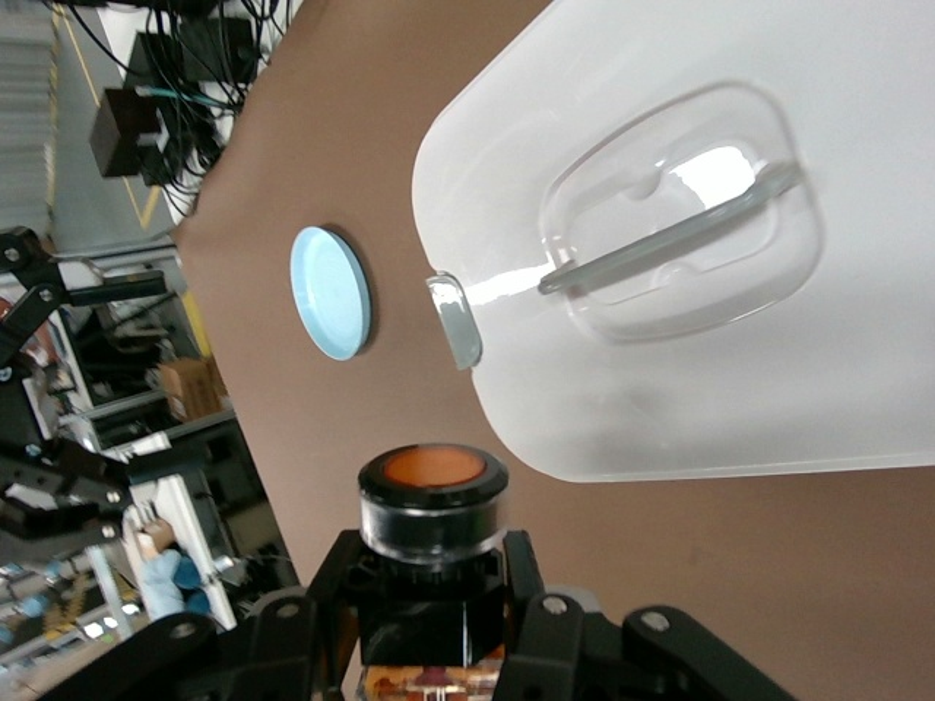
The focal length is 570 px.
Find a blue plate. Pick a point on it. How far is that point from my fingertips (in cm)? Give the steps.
Where the fingertips would meet: at (433, 558), depth ≈ 16.4 cm
Blue plate: at (329, 284), depth ≈ 77.5 cm
Forward = object depth − fingertip depth = 77.5 − 16.4 = 61.1 cm
Right of the fingertips ≈ -18.3 cm
Down from the fingertips ≈ -15.4 cm
Total distance = √(forward² + right² + down²) = √(61.1² + (-18.3)² + (-15.4)²) = 65.6 cm
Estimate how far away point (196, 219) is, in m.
1.120
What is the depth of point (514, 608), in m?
0.121
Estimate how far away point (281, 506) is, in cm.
122.4
